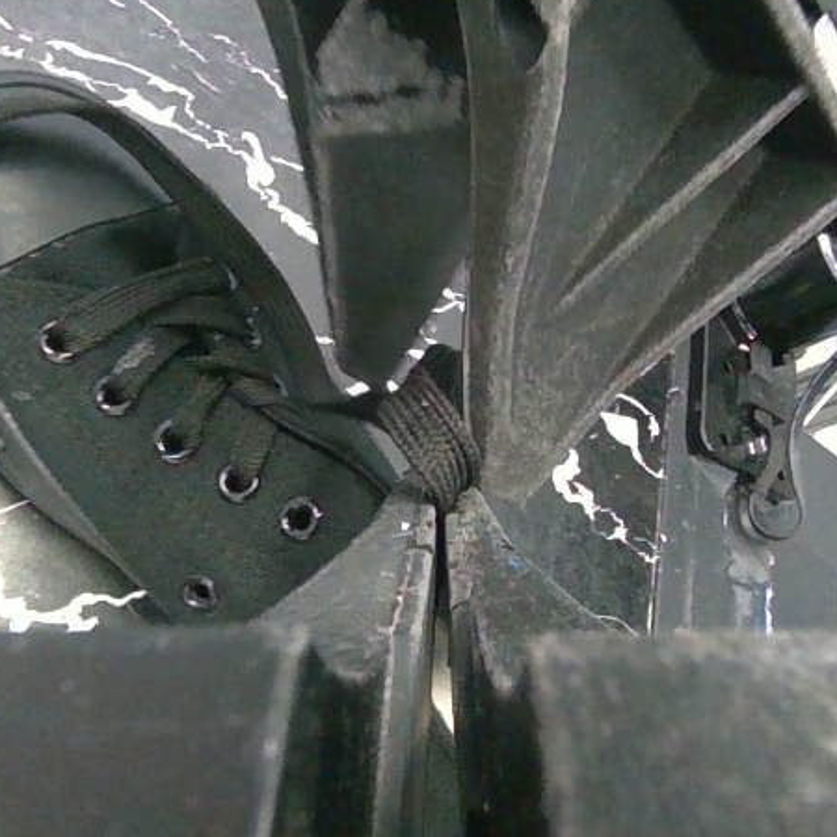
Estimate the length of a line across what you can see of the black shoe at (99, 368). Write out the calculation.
Actual size: about 8.4 cm
Opposite edges: (13, 482), (223, 207)
Size in pixels = sqrt((223 - 13)^2 + (482 - 207)^2) = 346 px
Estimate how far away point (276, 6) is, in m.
0.138
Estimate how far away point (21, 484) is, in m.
0.185
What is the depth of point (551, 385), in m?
0.131
